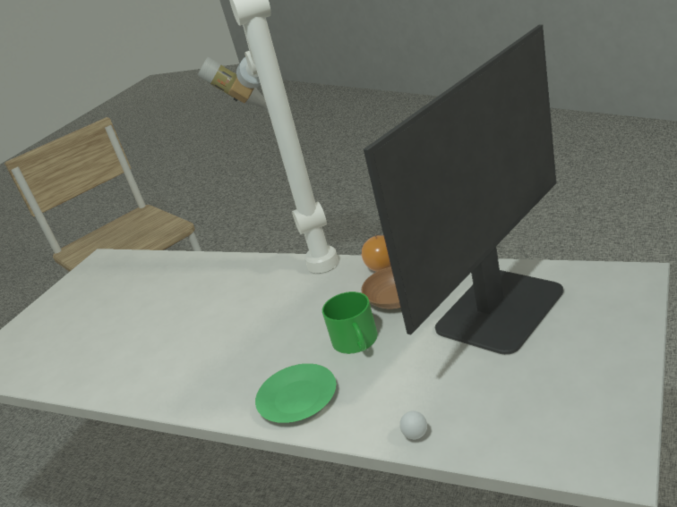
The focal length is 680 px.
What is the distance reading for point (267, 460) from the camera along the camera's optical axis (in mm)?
2093

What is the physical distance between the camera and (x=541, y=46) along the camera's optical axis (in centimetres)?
121.6

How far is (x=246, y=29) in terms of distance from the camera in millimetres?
1260

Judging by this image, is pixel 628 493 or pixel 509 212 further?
pixel 509 212

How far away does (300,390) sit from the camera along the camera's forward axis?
4.011ft

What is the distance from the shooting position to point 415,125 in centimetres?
97.8

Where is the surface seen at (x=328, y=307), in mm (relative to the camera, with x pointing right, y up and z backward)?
(-20, -103, -1310)

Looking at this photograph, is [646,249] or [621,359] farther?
[646,249]

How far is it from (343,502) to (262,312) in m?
0.72

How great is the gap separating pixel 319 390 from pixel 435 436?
9.49 inches

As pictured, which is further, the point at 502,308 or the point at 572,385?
the point at 502,308

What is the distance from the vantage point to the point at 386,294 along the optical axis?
1412mm

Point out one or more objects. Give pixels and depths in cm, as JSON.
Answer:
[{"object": "plate", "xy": [295, 392], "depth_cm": 121.9}, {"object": "mug", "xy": [354, 328], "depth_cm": 123.6}, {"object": "monitor", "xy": [469, 198], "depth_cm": 112.5}, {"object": "ball", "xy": [413, 425], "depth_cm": 104.3}]

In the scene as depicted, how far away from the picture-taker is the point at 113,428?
7.859 feet

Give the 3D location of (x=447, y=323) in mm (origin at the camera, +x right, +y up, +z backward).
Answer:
(203, -130, -1276)

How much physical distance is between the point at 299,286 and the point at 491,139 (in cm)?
57.8

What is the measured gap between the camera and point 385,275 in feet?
4.72

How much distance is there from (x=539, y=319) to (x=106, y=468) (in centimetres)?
161.2
